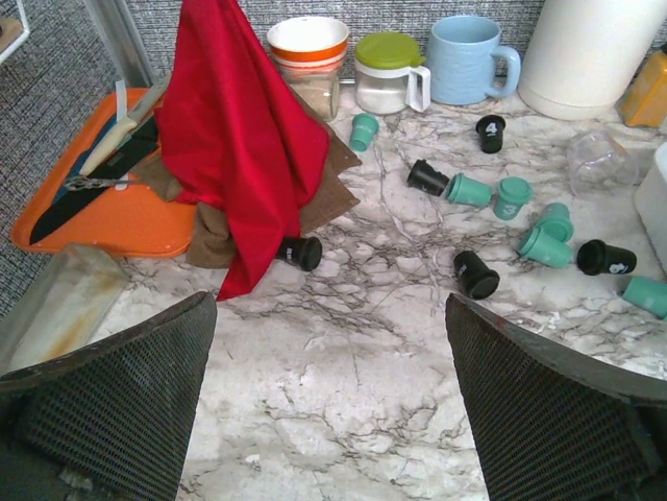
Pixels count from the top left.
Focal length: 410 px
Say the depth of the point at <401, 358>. 366 mm
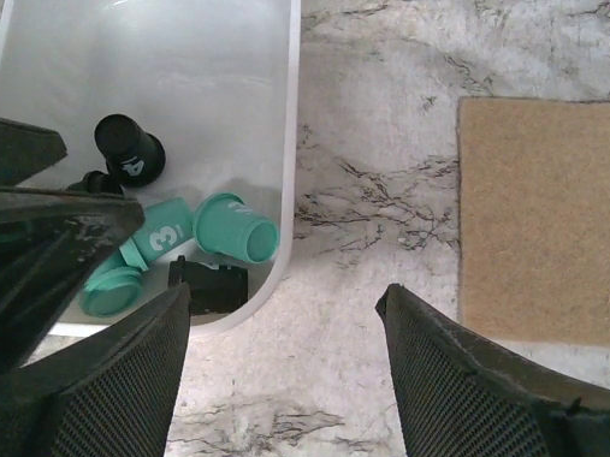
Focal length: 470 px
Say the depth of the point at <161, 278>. 277 mm
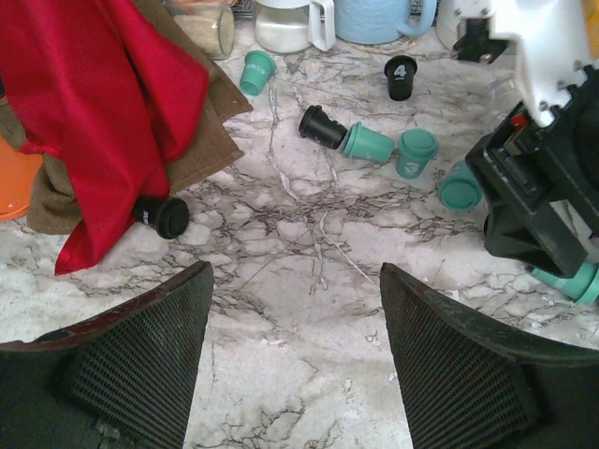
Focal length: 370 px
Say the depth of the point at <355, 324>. 286 mm
